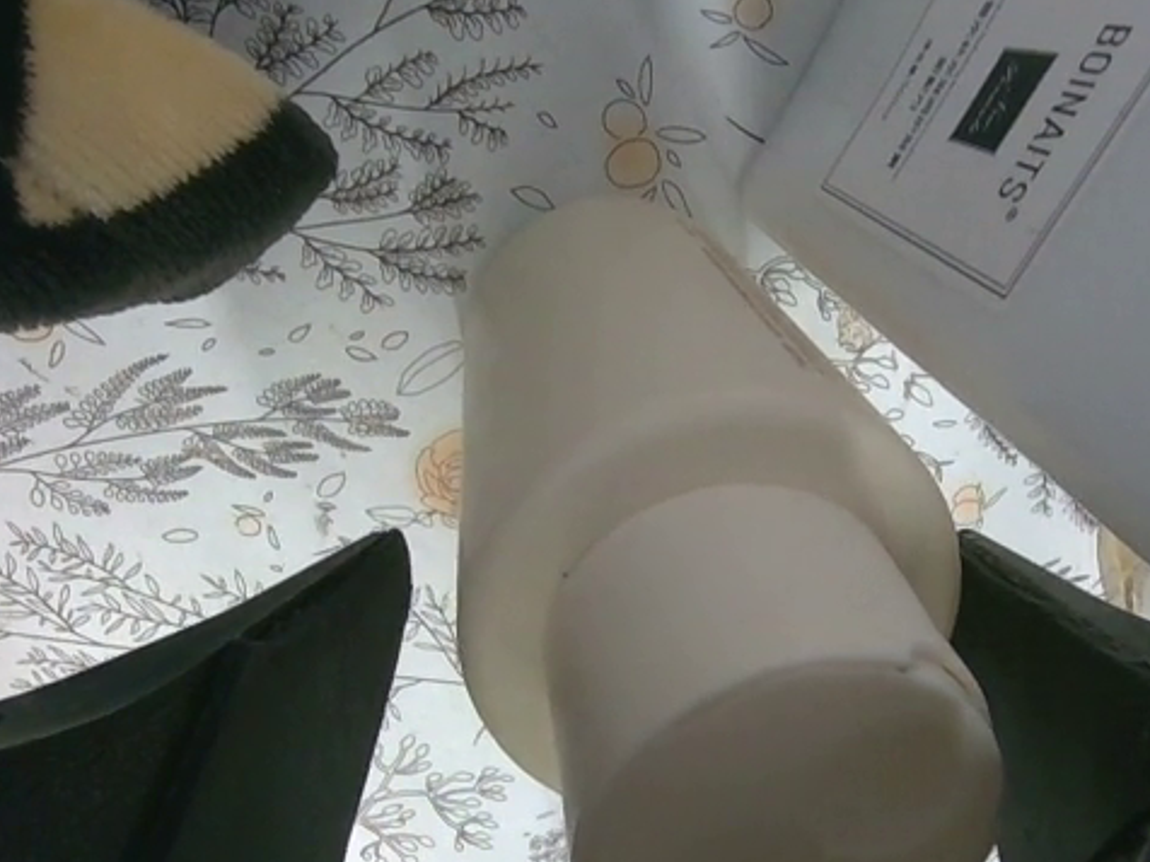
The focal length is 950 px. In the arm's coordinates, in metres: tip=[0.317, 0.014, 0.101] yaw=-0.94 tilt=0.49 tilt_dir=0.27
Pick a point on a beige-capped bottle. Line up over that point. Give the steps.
Beige-capped bottle: pixel (709, 558)
Where the gripper would land: (673, 549)
Error right in the picture: about -0.003 m
Error up in the picture: about 0.025 m
Picture right, in the arm's axes = (cos(yaw), sin(yaw)) = (cos(-0.94), sin(-0.94)) = (0.590, -0.808)
Picture up, in the arm's axes = (-sin(yaw), cos(yaw)) = (0.808, 0.590)
Move = error right * picture right + error up * picture up = -0.003 * (0.590, -0.808) + 0.025 * (0.808, 0.590) = (0.018, 0.017) m
New position = tip + move = (0.317, 0.014) + (0.018, 0.017) = (0.335, 0.031) m
Distance to move = sqrt(0.018^2 + 0.017^2) = 0.025 m
Lined up to begin with (within 0.02 m)? 0.025 >= 0.02, so no
